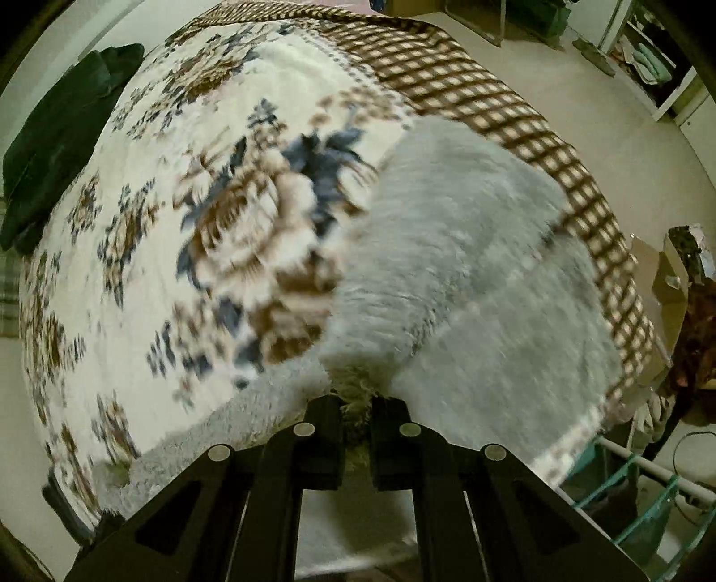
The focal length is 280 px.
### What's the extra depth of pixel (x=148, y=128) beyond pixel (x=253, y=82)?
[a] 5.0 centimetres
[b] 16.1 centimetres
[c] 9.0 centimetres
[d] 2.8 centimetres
a

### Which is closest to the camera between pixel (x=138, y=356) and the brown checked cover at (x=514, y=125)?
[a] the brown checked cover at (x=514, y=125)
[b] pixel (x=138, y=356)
a

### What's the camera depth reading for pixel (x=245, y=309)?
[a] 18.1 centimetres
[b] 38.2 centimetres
a

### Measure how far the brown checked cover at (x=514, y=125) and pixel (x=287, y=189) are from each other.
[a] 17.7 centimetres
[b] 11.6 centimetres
a

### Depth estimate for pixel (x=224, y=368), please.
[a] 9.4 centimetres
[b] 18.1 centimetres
b

